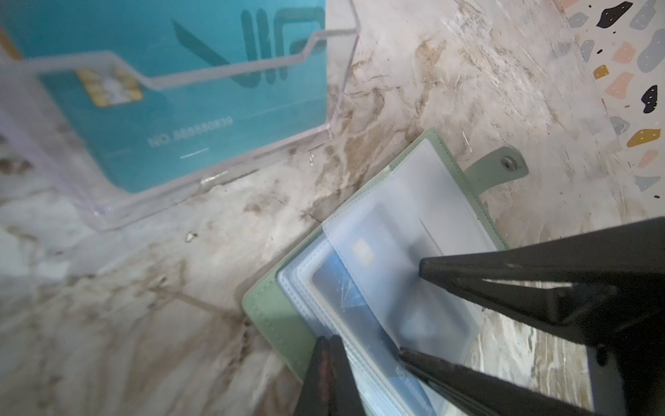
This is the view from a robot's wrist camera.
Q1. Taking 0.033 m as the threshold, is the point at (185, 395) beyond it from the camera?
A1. yes

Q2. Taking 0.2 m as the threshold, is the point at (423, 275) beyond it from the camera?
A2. no

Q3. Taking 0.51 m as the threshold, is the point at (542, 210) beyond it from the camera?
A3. no

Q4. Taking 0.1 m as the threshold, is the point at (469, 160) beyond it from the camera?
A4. yes

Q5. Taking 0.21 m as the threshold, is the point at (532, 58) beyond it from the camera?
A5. yes

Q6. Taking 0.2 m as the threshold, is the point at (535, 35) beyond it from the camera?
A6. yes

